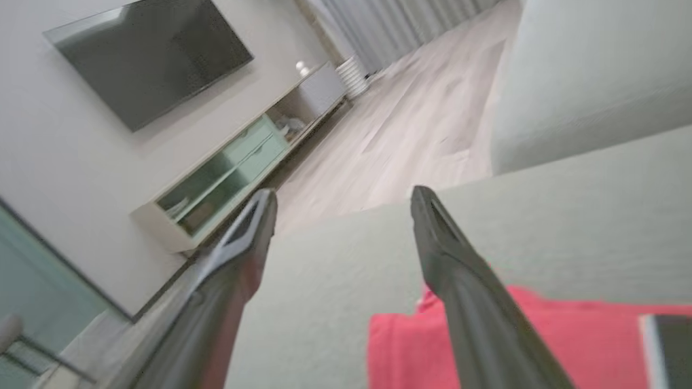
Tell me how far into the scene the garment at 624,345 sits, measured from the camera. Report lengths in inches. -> 5.1 in
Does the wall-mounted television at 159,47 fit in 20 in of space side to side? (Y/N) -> N
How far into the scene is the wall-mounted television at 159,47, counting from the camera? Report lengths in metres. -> 2.264 m
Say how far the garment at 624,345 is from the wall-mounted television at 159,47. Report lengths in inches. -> 105.7 in
